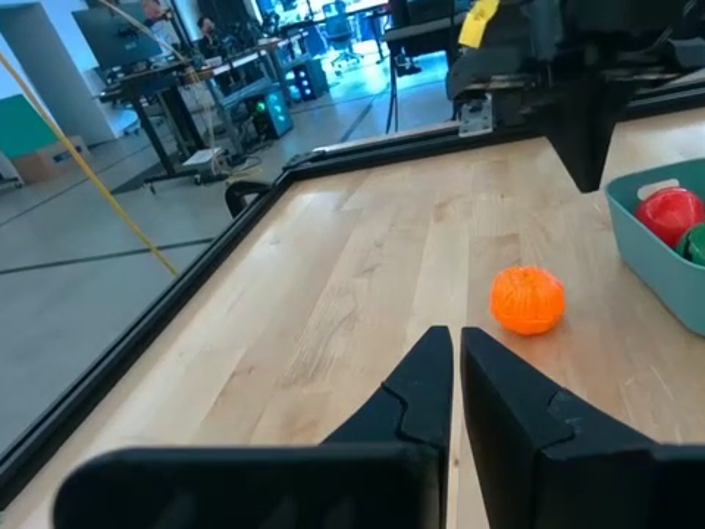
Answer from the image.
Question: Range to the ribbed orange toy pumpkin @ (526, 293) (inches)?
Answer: about 13 inches

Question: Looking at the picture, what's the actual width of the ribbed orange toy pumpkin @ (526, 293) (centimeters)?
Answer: about 5 centimeters

